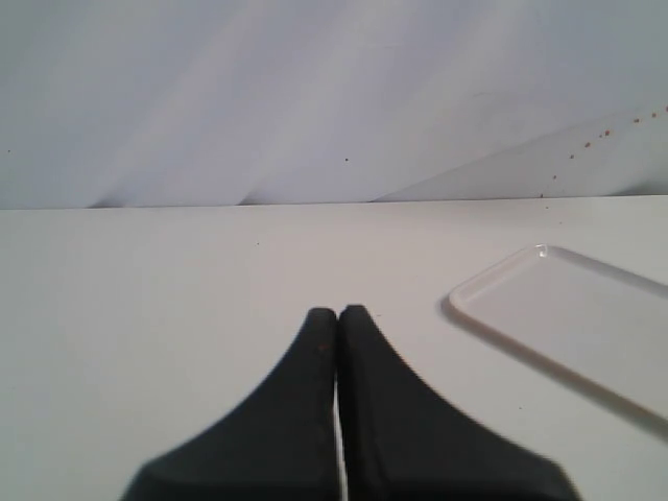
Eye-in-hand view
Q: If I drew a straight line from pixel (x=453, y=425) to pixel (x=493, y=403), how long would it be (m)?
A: Approximately 0.337 meters.
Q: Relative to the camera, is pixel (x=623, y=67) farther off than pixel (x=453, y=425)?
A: Yes
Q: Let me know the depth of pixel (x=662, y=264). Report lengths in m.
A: About 0.553 meters.
